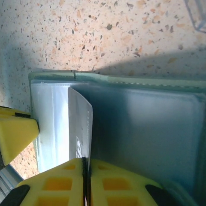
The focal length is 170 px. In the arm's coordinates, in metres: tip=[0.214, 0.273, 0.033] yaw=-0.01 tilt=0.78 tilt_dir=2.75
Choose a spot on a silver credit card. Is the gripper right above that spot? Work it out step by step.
Silver credit card: at (80, 120)
Spot straight below the gripper: (109, 152)
Offset right in the image ≈ -0.020 m
Offset up in the image ≈ 0.019 m
Image right, in the arm's axes = (cos(yaw), sin(yaw)) = (cos(-0.01), sin(-0.01)) = (1.000, -0.010)
Image up, in the arm's axes = (-sin(yaw), cos(yaw)) = (0.010, 1.000)
Move = offset right * image right + offset up * image up = -0.020 * (1.000, -0.010) + 0.019 * (0.010, 1.000) = (-0.020, 0.019) m
New position = tip + move = (0.214, 0.273) + (-0.020, 0.019) = (0.194, 0.292) m
Distance to move = sqrt((-0.020)^2 + 0.019^2) = 0.028 m
Lined up (within 0.02 m)? 0.028 >= 0.02, so no
